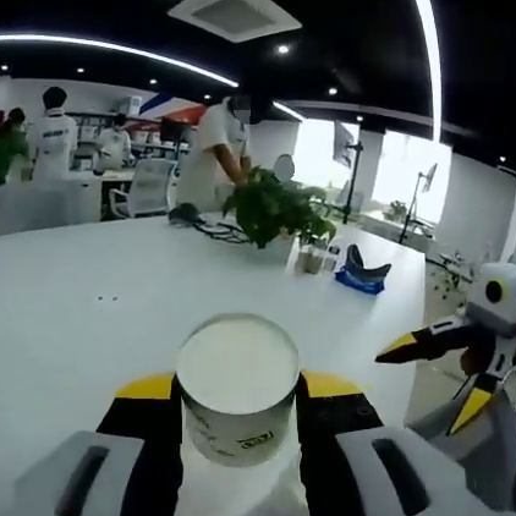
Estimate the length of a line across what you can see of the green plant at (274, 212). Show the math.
Real span ≈ 38.0 cm
Endpoints: (230, 196), (334, 234)
Apparent span = sqrt((334 - 230)^2 + (234 - 196)^2) = 111 px
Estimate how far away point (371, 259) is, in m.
1.16
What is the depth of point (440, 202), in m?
4.01
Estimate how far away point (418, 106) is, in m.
3.33
